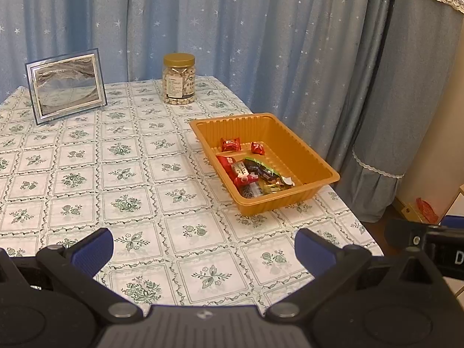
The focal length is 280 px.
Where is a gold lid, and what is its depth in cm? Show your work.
Position in the image: (177, 59)
Endpoints: (163, 59), (195, 59)
Size in pixels = 195 − 163 = 32 px
Actual size ≈ 9.1 cm
Distance = focal length × actual size ÷ size in pixels = 280 × 9.1 ÷ 32 = 79.6 cm
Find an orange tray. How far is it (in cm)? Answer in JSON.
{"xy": [288, 155], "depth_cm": 58.9}
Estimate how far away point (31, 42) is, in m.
0.78
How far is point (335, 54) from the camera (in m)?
1.23
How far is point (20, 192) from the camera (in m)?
0.46
